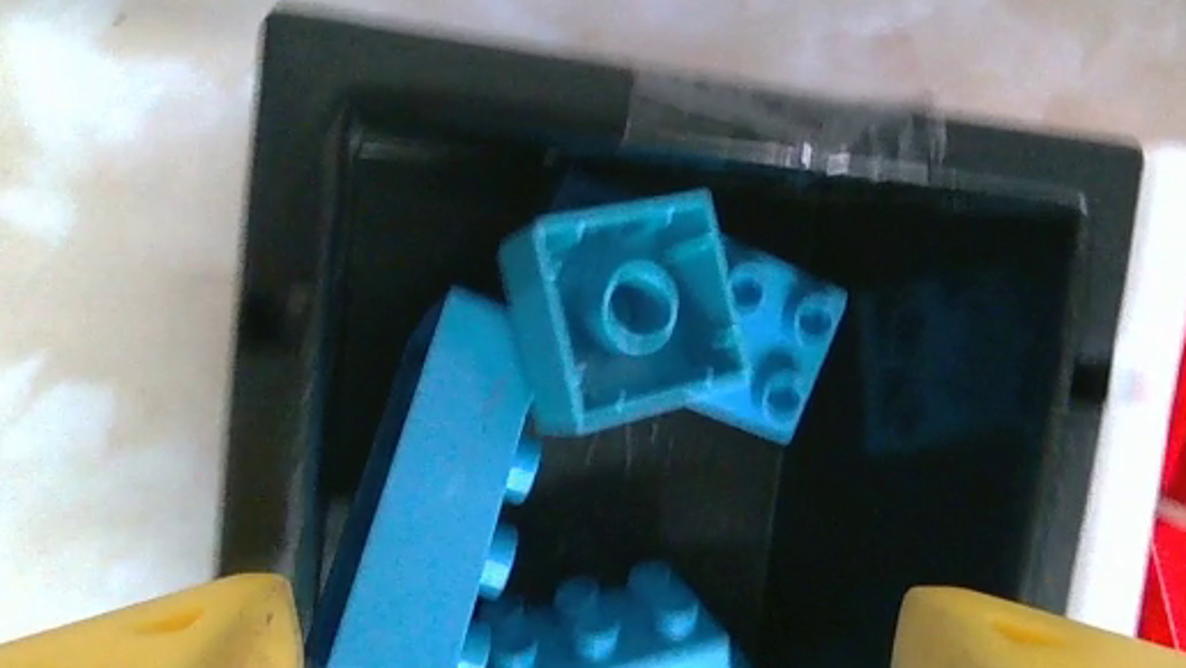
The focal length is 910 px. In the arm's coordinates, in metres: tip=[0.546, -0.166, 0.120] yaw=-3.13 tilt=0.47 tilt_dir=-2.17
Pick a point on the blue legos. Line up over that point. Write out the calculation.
Blue legos: pixel (609, 312)
Spot straight below the gripper: (501, 481)
Error right in the picture ≈ 0.015 m
Error up in the picture ≈ 0.029 m
Picture right, in the arm's axes = (cos(yaw), sin(yaw)) = (cos(-3.13), sin(-3.13)) = (-1.000, -0.012)
Picture up, in the arm's axes = (-sin(yaw), cos(yaw)) = (0.012, -1.000)
Move = error right · picture right + error up · picture up = 0.015 · (-1.000, -0.012) + 0.029 · (0.012, -1.000) = (-0.015, -0.029) m
Goal = tip + move = (0.546, -0.166) + (-0.015, -0.029) = (0.531, -0.195) m
Distance to move = √((-0.015)² + (-0.029)²) = 0.033 m
Lined up already (within 0.02 m)? 0.033 ≥ 0.02, so no
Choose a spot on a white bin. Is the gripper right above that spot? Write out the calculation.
White bin: pixel (1161, 268)
Spot straight below the gripper: (501, 481)
Error right in the picture ≈ 0.089 m
Error up in the picture ≈ 0.037 m
Picture right, in the arm's axes = (cos(yaw), sin(yaw)) = (cos(-3.13), sin(-3.13)) = (-1.000, -0.012)
Picture up, in the arm's axes = (-sin(yaw), cos(yaw)) = (0.012, -1.000)
Move = error right · picture right + error up · picture up = 0.089 · (-1.000, -0.012) + 0.037 · (0.012, -1.000) = (-0.089, -0.038) m
Goal = tip + move = (0.546, -0.166) + (-0.089, -0.038) = (0.457, -0.204) m
Distance to move = √((-0.089)² + (-0.038)²) = 0.097 m
Lined up (within 0.02 m)? 0.097 ≥ 0.02, so no
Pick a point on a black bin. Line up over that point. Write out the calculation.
Black bin: pixel (286, 312)
Spot straight below the gripper: (501, 481)
Error right in the picture ≈ -0.031 m
Error up in the picture ≈ 0.032 m
Picture right, in the arm's axes = (cos(yaw), sin(yaw)) = (cos(-3.13), sin(-3.13)) = (-1.000, -0.012)
Picture up, in the arm's axes = (-sin(yaw), cos(yaw)) = (0.012, -1.000)
Move = error right · picture right + error up · picture up = -0.031 · (-1.000, -0.012) + 0.032 · (0.012, -1.000) = (0.031, -0.032) m
Goal = tip + move = (0.546, -0.166) + (0.031, -0.032) = (0.577, -0.198) m
Distance to move = √(0.031² + (-0.032)²) = 0.045 m
Lined up already (within 0.02 m)? 0.045 ≥ 0.02, so no
